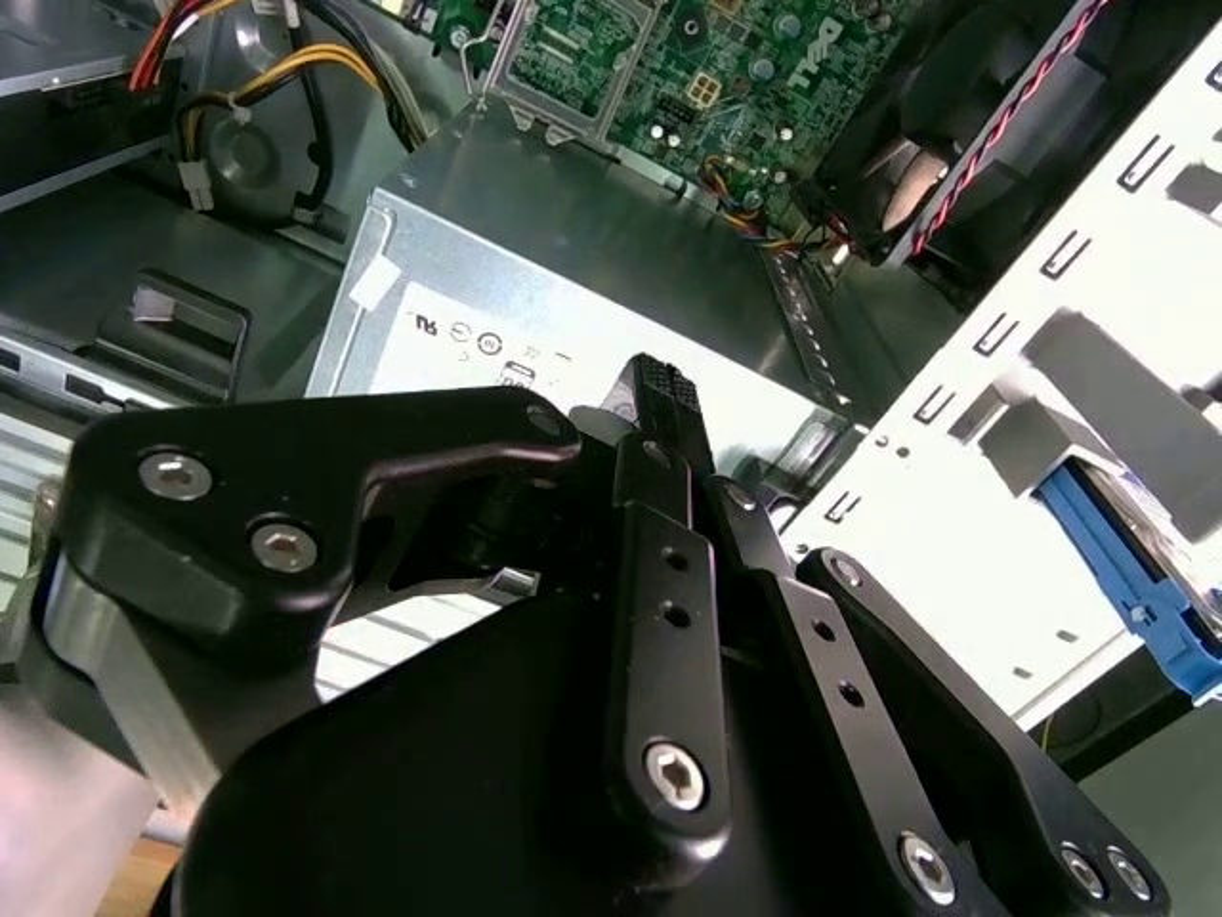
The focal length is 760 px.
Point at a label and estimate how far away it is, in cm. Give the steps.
Location: (443, 344)
Edges: (389, 337), (568, 353)
Apparent size = √((568 − 389)² + (353 − 337)²) = 180 px
Physical size ≈ 4.8 cm
Distance = focal length × physical size / apparent size = 760 × 4.8 / 180 = 20.3 cm
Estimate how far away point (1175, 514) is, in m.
0.259
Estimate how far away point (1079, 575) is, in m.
0.447
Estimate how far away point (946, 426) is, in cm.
19.3
